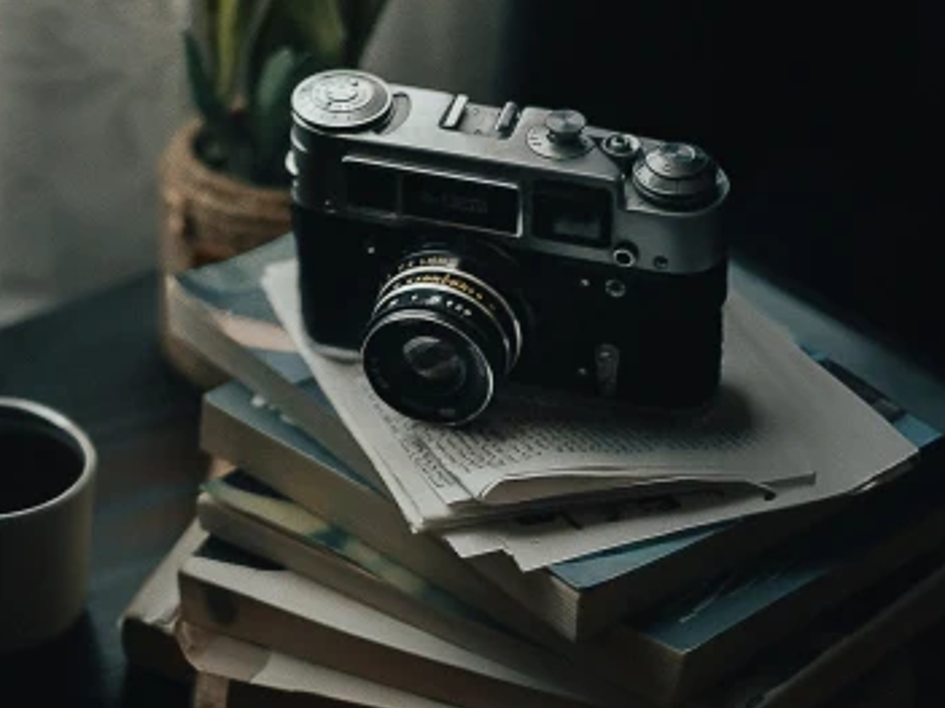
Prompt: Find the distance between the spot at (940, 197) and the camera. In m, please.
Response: 1.220

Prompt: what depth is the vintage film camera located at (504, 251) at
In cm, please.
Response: 101.1

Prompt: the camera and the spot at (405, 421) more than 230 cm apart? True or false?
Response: false

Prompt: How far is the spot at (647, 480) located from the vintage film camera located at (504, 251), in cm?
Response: 8.6

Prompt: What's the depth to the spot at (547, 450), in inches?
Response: 39.0

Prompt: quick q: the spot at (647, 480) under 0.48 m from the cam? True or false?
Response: false

